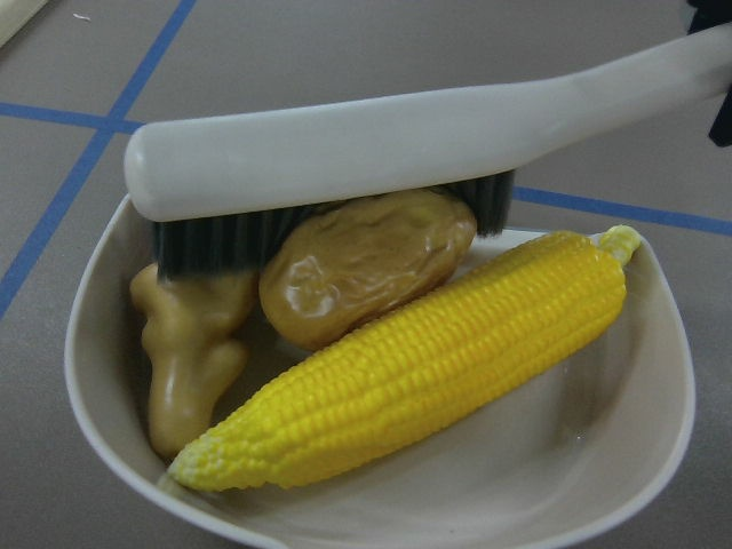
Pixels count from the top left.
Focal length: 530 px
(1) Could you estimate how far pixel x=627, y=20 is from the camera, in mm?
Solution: About 388 millimeters
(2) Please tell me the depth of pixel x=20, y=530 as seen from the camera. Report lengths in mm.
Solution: About 188 millimeters
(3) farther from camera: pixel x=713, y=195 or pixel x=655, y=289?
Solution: Pixel x=713, y=195
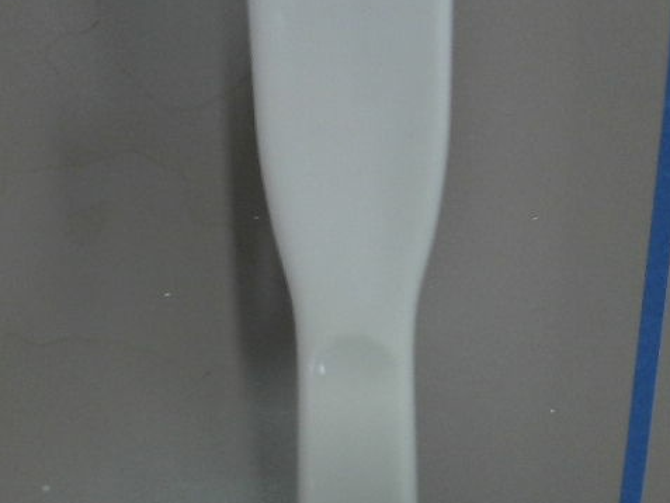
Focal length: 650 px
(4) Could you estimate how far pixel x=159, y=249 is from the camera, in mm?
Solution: About 259 millimeters
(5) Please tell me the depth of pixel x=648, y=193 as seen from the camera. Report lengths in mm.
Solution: About 279 millimeters
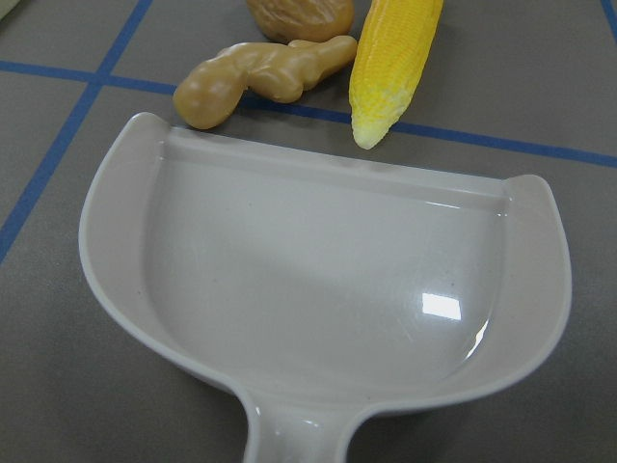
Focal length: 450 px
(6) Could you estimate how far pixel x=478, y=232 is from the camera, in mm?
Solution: About 261 millimeters
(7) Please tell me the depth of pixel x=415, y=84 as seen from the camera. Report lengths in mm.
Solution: About 284 millimeters
